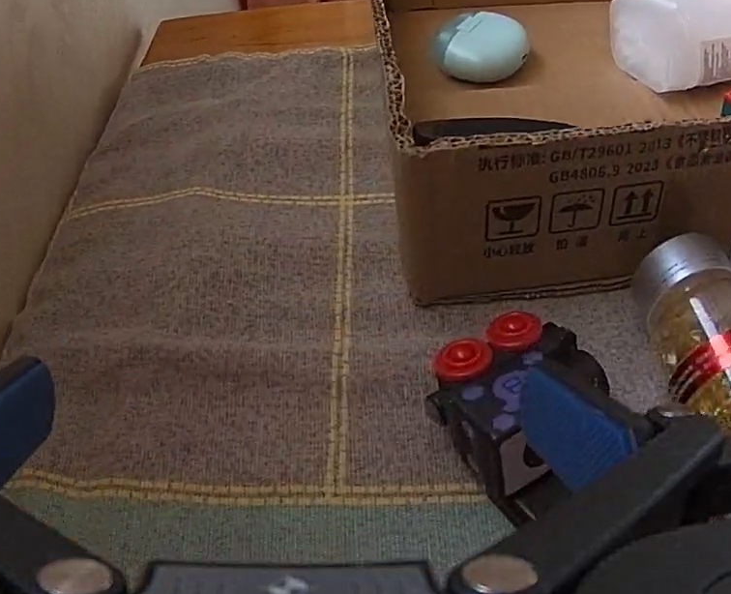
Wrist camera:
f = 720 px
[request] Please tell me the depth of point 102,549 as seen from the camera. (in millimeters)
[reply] 220 millimeters.
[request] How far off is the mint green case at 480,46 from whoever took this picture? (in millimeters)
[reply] 359 millimeters.
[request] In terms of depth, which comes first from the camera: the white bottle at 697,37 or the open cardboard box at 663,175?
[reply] The open cardboard box.
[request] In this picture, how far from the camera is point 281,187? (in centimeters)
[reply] 33.8 centimeters.
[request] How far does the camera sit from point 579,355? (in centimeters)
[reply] 23.9 centimeters.
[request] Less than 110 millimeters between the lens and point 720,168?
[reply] No.
